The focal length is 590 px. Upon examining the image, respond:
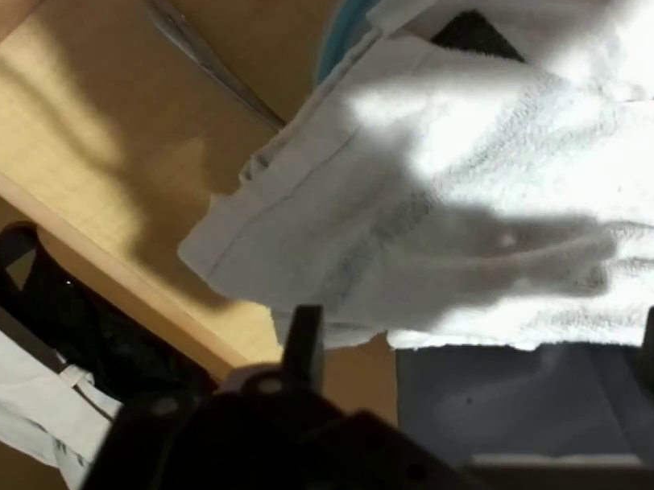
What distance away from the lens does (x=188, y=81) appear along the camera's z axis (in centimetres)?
33.3

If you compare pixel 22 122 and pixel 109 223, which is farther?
pixel 109 223

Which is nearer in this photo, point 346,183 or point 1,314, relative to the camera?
point 346,183

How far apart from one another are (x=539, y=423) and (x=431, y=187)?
10.6cm

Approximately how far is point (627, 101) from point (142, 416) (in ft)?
0.708

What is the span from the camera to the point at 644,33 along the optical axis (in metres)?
0.216

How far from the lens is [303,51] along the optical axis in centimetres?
32.1

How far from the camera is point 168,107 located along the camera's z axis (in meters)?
0.343

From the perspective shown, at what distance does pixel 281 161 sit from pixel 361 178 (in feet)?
0.119

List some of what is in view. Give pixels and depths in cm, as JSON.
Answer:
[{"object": "white terry towel", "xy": [535, 162], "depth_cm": 22.7}, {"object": "wooden bench", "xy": [68, 170], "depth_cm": 37.0}]

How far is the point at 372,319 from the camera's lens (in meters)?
0.242

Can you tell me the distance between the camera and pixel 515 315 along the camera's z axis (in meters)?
0.227

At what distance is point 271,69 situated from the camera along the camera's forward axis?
0.327 m

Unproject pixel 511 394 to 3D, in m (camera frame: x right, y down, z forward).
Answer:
(0.080, 0.065, 0.250)

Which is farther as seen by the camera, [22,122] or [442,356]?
[22,122]

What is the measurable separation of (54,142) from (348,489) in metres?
0.330

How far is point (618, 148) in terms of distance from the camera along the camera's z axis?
0.222m

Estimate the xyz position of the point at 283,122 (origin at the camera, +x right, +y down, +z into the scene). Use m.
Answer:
(-0.025, -0.071, 0.347)
